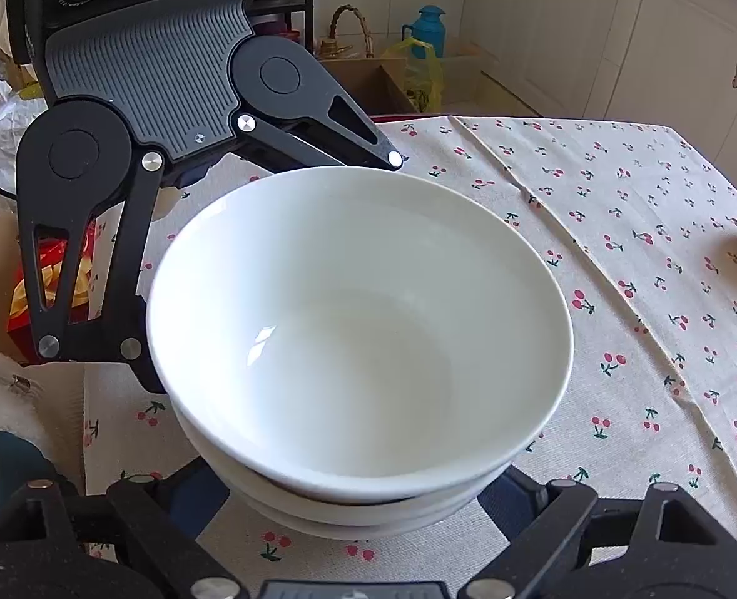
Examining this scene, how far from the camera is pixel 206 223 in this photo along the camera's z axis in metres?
0.120

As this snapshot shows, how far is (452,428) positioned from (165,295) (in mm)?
84

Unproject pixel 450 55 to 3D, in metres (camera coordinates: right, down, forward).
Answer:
(0.320, -0.953, 1.619)

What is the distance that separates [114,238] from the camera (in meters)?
0.254

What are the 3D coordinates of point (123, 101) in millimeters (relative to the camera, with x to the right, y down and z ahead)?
(-83, -71, 136)

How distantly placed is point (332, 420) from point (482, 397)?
0.043 metres

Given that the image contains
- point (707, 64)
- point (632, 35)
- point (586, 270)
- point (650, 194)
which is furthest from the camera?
point (632, 35)

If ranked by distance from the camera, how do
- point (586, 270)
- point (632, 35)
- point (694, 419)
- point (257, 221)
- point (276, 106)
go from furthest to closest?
point (632, 35), point (586, 270), point (694, 419), point (276, 106), point (257, 221)

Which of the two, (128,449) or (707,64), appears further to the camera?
(707,64)

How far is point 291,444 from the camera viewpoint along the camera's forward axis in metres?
0.122

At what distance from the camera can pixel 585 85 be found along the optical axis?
3.925 feet

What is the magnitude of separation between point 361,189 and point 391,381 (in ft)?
0.198

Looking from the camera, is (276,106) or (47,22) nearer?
(47,22)

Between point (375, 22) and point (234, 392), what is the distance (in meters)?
1.819

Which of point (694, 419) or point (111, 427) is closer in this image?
point (111, 427)

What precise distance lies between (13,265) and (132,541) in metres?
0.646

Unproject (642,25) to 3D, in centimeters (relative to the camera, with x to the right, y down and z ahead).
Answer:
(71.3, -73.7, 91.3)

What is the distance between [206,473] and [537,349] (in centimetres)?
9.0

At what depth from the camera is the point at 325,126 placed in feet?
0.596

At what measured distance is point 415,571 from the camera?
0.151m

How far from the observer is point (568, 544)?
66mm

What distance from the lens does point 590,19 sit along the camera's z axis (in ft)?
3.517

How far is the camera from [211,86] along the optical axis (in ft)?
0.510
